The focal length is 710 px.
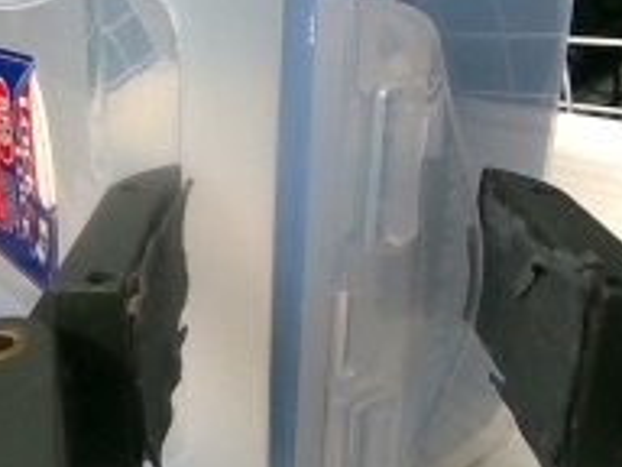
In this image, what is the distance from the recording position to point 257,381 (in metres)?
0.10

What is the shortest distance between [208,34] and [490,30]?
0.04 metres

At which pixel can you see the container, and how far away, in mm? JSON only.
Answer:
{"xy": [221, 50], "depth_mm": 92}

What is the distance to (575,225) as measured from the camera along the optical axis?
0.289ft

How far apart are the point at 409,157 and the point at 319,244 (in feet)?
0.05

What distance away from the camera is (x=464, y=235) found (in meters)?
0.11

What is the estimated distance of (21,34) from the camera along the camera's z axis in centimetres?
17.3

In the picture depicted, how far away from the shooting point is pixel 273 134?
88 millimetres

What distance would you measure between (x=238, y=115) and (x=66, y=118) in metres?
0.09

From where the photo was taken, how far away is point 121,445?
0.243 feet

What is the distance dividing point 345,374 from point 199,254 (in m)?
0.03

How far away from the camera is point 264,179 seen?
0.09 meters

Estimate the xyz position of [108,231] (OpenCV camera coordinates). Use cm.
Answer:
(-2.4, 0.0, 8.0)

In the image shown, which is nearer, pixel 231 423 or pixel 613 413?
pixel 613 413

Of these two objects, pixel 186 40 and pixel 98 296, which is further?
pixel 186 40

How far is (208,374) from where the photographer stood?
11.3 cm

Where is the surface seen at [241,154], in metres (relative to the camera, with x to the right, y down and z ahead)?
(-0.009, -0.011, 0.094)
